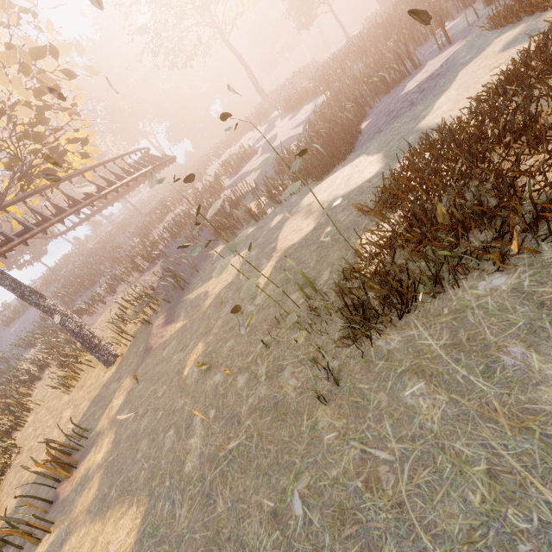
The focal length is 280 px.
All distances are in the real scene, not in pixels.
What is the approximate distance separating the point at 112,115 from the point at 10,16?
54473mm

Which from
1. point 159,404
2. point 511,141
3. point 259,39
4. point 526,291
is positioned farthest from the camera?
point 259,39

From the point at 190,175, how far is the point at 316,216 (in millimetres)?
3750

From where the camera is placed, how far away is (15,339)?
32500mm

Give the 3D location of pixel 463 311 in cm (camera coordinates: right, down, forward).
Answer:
(201, 38, 296)

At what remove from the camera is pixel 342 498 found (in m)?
2.63

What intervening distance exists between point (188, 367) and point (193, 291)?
19.8 ft

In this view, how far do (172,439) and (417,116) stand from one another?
1038 cm

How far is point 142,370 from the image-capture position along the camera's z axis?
1027cm

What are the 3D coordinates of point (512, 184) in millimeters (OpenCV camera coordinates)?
(2842, -1102, 3312)

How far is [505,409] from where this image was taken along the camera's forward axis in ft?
7.22

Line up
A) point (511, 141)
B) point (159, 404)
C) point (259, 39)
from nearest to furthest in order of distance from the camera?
1. point (511, 141)
2. point (159, 404)
3. point (259, 39)

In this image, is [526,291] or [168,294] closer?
[526,291]

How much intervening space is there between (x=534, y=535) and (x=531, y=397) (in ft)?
2.87

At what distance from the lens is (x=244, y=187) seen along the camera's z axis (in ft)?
56.1

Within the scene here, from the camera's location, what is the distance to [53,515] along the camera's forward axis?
7062 mm

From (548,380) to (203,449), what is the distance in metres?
4.56

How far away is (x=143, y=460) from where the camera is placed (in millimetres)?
5672

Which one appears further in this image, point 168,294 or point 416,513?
point 168,294

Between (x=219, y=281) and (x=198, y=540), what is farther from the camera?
(x=219, y=281)

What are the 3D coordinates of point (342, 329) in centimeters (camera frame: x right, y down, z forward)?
(94, 75, 388)

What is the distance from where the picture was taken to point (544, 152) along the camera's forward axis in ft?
10.3

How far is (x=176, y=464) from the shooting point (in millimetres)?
4770
